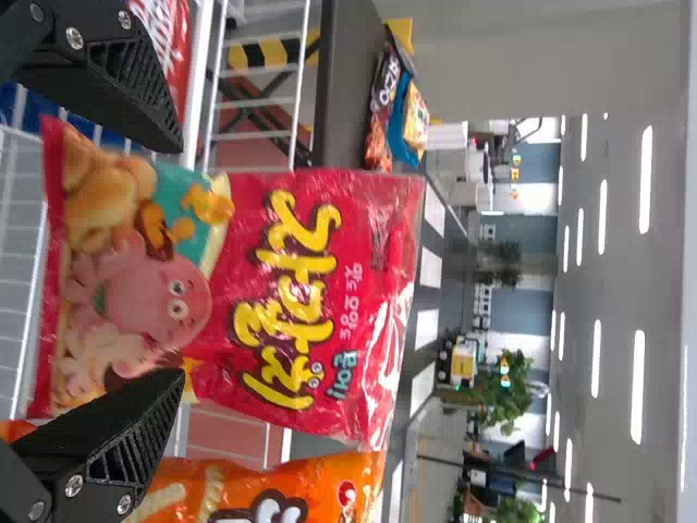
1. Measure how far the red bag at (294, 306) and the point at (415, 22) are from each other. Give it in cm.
About 163.6 cm
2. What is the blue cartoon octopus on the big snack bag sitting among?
The cartoon octopus is pink, not blue, and it is pictured among round golden-brown snacks.
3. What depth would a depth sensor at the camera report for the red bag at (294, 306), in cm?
About 24.1 cm
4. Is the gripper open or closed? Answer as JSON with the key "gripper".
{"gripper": "open"}
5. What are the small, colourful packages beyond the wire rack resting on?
The small, colourful packages are resting on a dark tabletop.
